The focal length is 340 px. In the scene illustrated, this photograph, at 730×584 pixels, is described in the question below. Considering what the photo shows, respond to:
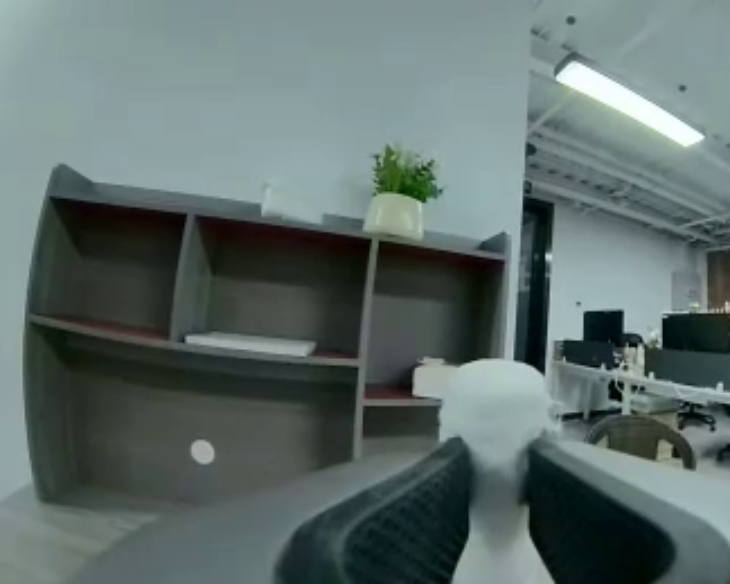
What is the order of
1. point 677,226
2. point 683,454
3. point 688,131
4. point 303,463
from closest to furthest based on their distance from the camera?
point 303,463 < point 683,454 < point 688,131 < point 677,226

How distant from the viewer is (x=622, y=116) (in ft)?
6.068

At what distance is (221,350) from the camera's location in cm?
54.3

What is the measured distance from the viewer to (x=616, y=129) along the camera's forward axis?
2.026m

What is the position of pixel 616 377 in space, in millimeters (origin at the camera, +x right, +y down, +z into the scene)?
(1990, 748, 2211)

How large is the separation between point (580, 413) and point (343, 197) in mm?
3797

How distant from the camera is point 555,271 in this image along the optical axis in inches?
129.67

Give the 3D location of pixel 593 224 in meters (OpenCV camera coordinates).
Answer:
(2.633, -0.819, 3.315)

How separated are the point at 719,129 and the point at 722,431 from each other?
312.7 centimetres

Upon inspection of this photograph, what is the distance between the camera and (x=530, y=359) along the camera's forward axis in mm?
3399

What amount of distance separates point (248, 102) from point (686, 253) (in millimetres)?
5292

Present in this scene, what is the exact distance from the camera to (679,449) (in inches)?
40.52

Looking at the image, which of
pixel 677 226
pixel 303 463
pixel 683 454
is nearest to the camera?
pixel 303 463

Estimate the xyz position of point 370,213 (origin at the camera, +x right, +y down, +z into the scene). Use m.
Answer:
(0.007, -0.137, 0.597)

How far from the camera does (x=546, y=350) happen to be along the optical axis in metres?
3.247

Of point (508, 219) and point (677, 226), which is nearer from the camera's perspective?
point (508, 219)

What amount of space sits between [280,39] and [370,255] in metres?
0.563

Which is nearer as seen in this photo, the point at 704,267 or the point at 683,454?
the point at 683,454

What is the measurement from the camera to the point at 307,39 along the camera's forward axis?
0.699 m

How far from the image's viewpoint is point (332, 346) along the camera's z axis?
0.680 meters

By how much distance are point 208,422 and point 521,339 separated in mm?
3578

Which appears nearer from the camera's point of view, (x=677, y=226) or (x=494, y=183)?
(x=494, y=183)

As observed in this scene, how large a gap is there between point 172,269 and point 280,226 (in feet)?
0.785
